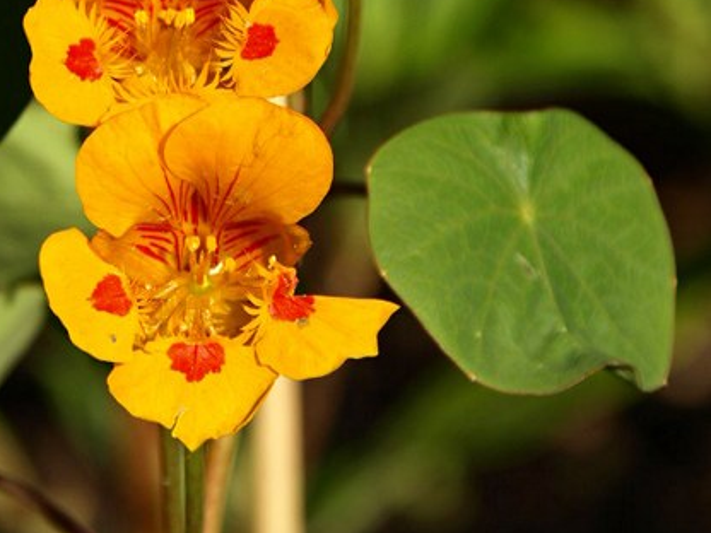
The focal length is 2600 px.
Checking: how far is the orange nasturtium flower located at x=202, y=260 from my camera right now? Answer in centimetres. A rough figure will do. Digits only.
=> 41
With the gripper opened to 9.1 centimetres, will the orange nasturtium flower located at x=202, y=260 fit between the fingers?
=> Yes
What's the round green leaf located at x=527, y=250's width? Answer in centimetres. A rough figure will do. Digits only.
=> 6
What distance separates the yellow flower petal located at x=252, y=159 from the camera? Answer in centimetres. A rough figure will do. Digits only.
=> 38
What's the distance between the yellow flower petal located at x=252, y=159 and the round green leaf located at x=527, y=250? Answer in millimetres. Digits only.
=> 54
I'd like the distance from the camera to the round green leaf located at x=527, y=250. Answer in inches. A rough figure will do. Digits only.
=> 16
